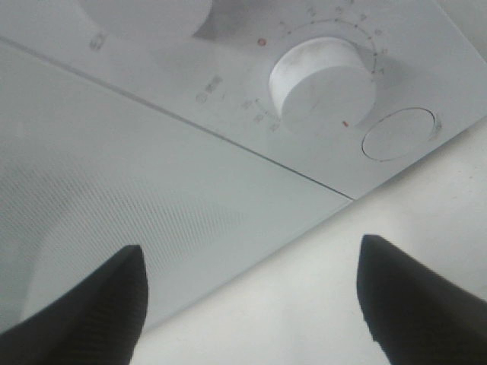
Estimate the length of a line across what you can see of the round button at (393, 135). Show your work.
Real size: about 3.4 cm
Endpoints: (363, 143), (435, 125)
Apparent size = sqrt((435 - 363)^2 + (143 - 125)^2) = 74 px
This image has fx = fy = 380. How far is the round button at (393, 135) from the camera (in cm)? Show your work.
Distance = focal length * real size / apparent size = 380 * 3.4 / 74 = 17.5 cm
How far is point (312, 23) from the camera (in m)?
0.13
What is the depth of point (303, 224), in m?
0.23
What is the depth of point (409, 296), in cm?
9.2
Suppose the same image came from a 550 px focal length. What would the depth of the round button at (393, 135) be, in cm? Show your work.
Distance = focal length * real size / apparent size = 550 * 3.4 / 74 = 25.3 cm
